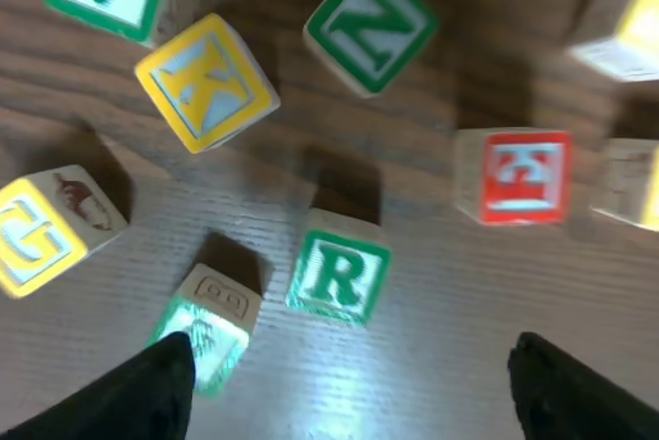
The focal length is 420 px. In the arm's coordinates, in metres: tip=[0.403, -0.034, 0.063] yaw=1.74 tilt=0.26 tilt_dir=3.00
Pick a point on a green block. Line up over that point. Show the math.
Green block: at (344, 255)
Where the gripper would land: (335, 282)
Offset right in the picture ≈ 0.003 m
Offset up in the picture ≈ 0.010 m
Picture right, in the arm's axes = (cos(yaw), sin(yaw)) = (cos(1.74), sin(1.74)) = (-0.168, 0.986)
Picture up, in the arm's axes = (-sin(yaw), cos(yaw)) = (-0.986, -0.168)
Move = offset right × picture right + offset up × picture up = 0.003 × (-0.168, 0.986) + 0.010 × (-0.986, -0.168) = (-0.010, 0.001) m
Goal = tip + move = (0.403, -0.034) + (-0.010, 0.001) = (0.393, -0.033) m
Distance to move = √((-0.010)² + 0.001²) = 0.010 m
Lined up before moving (within 0.02 m)? 0.010 < 0.02, so yes
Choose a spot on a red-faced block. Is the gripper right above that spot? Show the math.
Red-faced block: at (513, 162)
Where the gripper would land: (335, 282)
Offset right in the picture ≈ 0.057 m
Offset up in the picture ≈ 0.041 m
Picture right, in the arm's axes = (cos(yaw), sin(yaw)) = (cos(1.74), sin(1.74)) = (-0.168, 0.986)
Picture up, in the arm's axes = (-sin(yaw), cos(yaw)) = (-0.986, -0.168)
Move = offset right × picture right + offset up × picture up = 0.057 × (-0.168, 0.986) + 0.041 × (-0.986, -0.168) = (-0.050, 0.049) m
Goal = tip + move = (0.403, -0.034) + (-0.050, 0.049) = (0.353, 0.015) m
Distance to move = √((-0.050)² + 0.049²) = 0.070 m
Lined up (within 0.02 m)? 0.070 ≥ 0.02, so no
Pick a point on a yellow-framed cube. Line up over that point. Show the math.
Yellow-framed cube: at (201, 78)
Where the gripper would land: (335, 282)
Offset right in the picture ≈ -0.040 m
Offset up in the picture ≈ 0.065 m
Picture right, in the arm's axes = (cos(yaw), sin(yaw)) = (cos(1.74), sin(1.74)) = (-0.168, 0.986)
Picture up, in the arm's axes = (-sin(yaw), cos(yaw)) = (-0.986, -0.168)
Move = offset right × picture right + offset up × picture up = -0.040 × (-0.168, 0.986) + 0.065 × (-0.986, -0.168) = (-0.057, -0.050) m
Goal = tip + move = (0.403, -0.034) + (-0.057, -0.050) = (0.346, -0.084) m
Distance to move = √((-0.057)² + (-0.050)²) = 0.076 m
Lined up before moving (within 0.02 m)? 0.076 ≥ 0.02, so no
